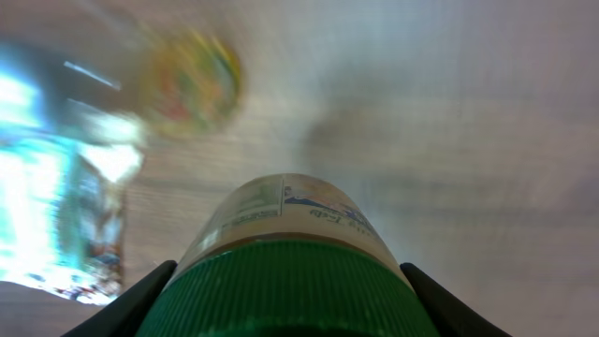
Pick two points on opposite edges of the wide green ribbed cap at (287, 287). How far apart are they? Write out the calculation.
Actual size: about 5.5 cm
Edges: (167, 288), (407, 287)
Size in pixels = sqrt((407 - 167)^2 + (288 - 287)^2) = 240 px
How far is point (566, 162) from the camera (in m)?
0.212
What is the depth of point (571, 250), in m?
0.227
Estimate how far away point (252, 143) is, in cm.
25.0
